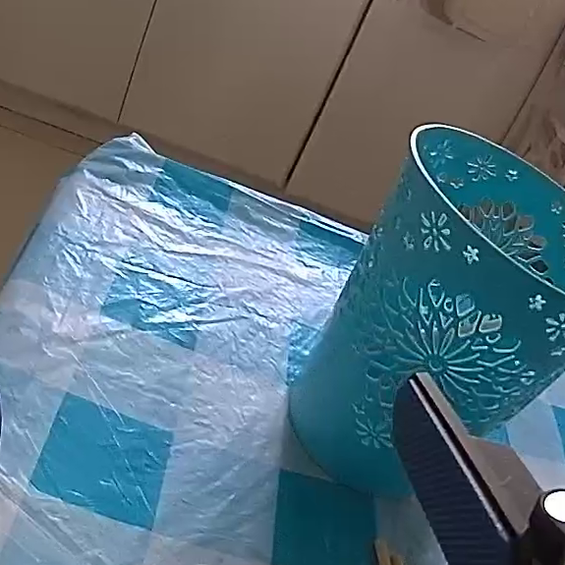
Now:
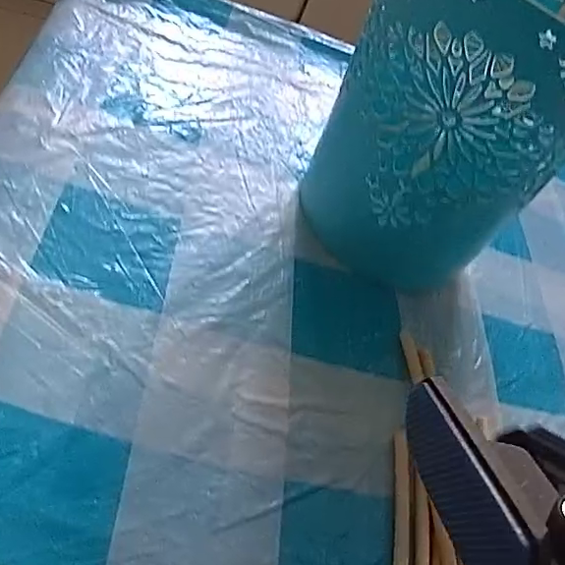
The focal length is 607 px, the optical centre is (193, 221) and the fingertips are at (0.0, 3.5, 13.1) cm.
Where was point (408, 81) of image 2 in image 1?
[399, 326]
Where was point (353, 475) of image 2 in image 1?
out of view
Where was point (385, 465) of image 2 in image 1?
out of view
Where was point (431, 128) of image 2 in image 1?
[418, 371]
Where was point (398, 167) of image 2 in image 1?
[384, 400]
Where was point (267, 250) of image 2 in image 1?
[254, 462]
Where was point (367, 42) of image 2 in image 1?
[363, 279]
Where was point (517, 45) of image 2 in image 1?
[507, 306]
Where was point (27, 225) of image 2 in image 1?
[28, 438]
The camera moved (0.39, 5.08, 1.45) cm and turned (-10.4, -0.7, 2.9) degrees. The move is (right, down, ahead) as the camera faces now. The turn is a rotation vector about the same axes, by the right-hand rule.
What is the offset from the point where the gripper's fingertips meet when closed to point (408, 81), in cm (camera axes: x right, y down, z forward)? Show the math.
Match in image 1: (399, 326)
Lens distortion: too large to triangulate
Depth by eye ≈ 22.6 cm
Right of the camera ≈ 8.5 cm
Down from the camera ≈ -5.6 cm
From the fingertips = (right, down, depth) - fingertips = (8.5, -5.6, 22.6) - (0.0, 3.5, 13.1) = (8.5, -9.1, 9.5) cm
Is that point where the fingertips would close? no
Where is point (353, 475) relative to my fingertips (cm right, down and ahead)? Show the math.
Match in image 1: out of view, so can't triangulate
Depth by eye ≈ 20.9 cm
Right of the camera ≈ 6.0 cm
Down from the camera ≈ 9.6 cm
From the fingertips = (right, down, depth) - fingertips = (6.0, 9.6, 20.9) - (0.0, 3.5, 13.1) = (6.0, 6.1, 7.8) cm
Is that point where the fingertips would close? no
